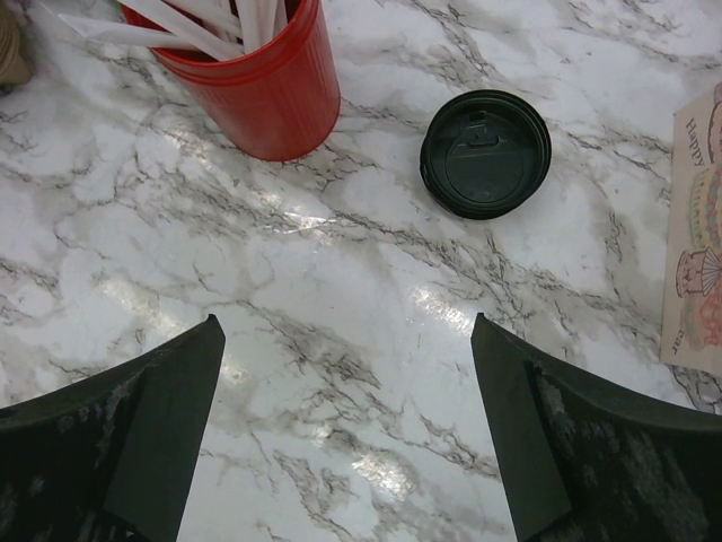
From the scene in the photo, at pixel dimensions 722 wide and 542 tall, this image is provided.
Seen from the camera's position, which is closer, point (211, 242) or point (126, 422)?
point (126, 422)

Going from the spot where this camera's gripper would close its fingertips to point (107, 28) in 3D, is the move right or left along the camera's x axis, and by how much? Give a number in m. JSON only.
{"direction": "left", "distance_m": 0.106}

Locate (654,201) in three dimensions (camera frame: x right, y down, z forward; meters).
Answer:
(0.241, -0.059, 0.363)

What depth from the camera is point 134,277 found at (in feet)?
1.223

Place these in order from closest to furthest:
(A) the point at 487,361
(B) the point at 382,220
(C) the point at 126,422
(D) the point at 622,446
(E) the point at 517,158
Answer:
1. (D) the point at 622,446
2. (C) the point at 126,422
3. (A) the point at 487,361
4. (E) the point at 517,158
5. (B) the point at 382,220

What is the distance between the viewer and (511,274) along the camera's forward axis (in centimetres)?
36.2

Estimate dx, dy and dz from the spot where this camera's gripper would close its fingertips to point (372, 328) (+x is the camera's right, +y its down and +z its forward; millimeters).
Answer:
(13, 25, 214)

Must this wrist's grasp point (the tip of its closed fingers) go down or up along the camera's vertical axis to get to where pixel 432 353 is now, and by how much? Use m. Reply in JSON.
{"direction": "down", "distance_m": 0.046}

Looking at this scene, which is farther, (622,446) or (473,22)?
(473,22)

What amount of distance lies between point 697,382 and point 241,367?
0.368 metres

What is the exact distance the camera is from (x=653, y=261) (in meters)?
0.359

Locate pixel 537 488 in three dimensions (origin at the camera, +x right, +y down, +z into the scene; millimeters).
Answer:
(38, 47, 95)

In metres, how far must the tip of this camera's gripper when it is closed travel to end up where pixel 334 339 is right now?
0.218

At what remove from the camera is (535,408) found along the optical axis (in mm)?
96

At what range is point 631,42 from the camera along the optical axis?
0.374 m

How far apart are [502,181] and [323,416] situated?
0.233 m

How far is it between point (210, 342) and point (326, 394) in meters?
0.235

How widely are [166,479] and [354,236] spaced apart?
0.908 feet

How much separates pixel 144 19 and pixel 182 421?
0.224 m

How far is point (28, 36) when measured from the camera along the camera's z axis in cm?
39.2

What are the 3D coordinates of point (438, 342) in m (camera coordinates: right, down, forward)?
(0.060, 0.056, 0.360)

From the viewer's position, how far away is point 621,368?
35.4 centimetres

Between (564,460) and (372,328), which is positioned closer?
(564,460)

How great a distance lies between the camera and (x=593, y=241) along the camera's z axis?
362 mm

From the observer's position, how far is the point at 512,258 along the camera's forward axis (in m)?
0.363

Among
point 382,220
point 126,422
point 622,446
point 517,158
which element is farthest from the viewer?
point 382,220

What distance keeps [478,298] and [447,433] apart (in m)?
0.111
